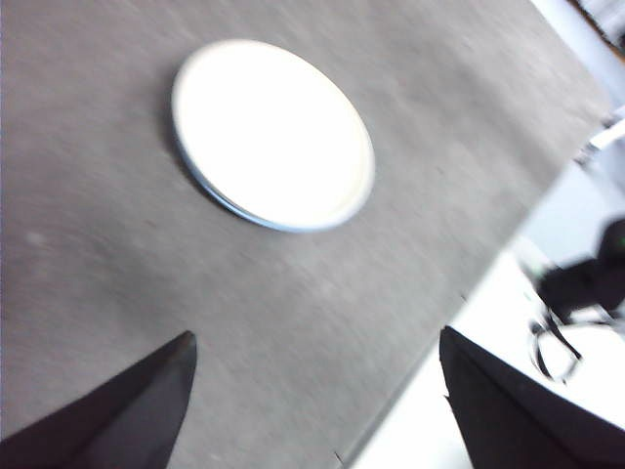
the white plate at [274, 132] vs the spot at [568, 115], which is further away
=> the spot at [568, 115]
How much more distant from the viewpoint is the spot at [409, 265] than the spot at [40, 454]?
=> approximately 40.4 cm
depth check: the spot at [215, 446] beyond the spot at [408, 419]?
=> no
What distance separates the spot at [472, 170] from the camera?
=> approximately 58.0 cm
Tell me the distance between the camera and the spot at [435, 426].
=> approximately 41.1 cm
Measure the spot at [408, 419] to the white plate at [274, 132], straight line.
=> approximately 30.6 cm
